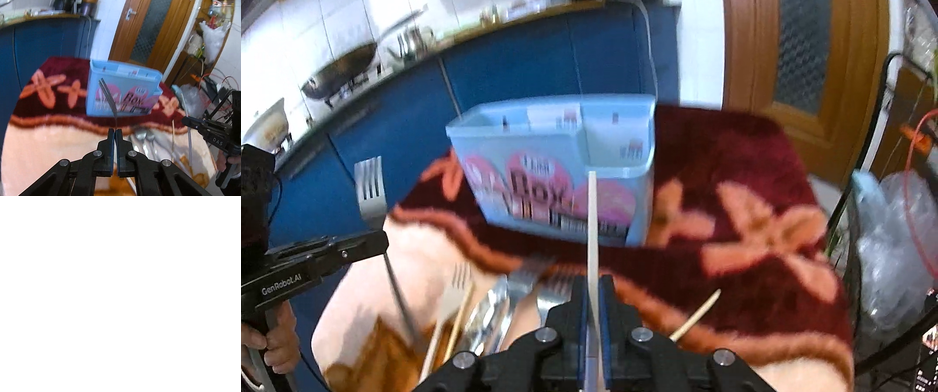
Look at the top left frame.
Going straight from the table at pixel (48, 141) to the metal fork at pixel (108, 97) covers 16 centimetres.
Going straight from the wooden door at pixel (152, 22) to the blue utensil box at pixel (124, 88) covers 138 centimetres.
Going straight from the point at (42, 150) to the point at (58, 42) covers 86 centimetres.
Going straight from the point at (170, 126) to the point at (156, 125) covers 5 centimetres.
Going straight from the point at (87, 141) to the point at (63, 55) covers 94 centimetres.
